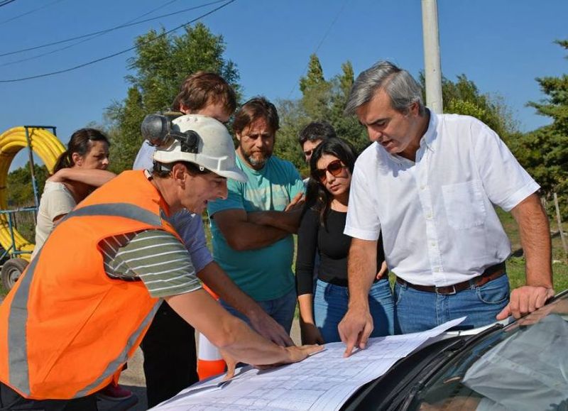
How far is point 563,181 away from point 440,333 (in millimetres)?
10758

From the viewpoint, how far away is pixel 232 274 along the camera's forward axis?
11.4ft

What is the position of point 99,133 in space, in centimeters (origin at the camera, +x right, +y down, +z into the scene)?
(-134, -52, 423)

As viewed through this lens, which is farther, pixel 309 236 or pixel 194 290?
pixel 309 236

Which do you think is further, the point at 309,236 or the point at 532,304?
the point at 309,236

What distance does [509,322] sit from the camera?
7.01 ft

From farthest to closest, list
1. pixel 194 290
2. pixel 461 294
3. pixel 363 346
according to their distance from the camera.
pixel 461 294
pixel 363 346
pixel 194 290

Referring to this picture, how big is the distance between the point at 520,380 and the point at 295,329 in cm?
433

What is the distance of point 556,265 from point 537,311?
333 inches

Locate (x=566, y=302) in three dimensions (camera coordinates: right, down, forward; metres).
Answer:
(0.98, 0.33, 2.03)

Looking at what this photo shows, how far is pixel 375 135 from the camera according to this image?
249cm

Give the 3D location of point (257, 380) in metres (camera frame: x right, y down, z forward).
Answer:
(-0.09, 0.57, 1.91)

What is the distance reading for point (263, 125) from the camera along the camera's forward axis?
3463 mm

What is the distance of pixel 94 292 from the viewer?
1.79m

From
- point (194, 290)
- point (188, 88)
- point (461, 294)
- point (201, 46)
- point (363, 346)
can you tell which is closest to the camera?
point (194, 290)

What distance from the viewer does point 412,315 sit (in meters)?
2.78

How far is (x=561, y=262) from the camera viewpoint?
10305 millimetres

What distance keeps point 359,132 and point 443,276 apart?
35727 millimetres

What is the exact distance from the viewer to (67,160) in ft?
13.7

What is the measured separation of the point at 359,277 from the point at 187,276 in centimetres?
110

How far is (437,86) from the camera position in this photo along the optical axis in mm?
6102

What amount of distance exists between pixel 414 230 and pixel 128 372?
12.1 feet

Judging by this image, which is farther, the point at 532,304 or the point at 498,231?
the point at 498,231
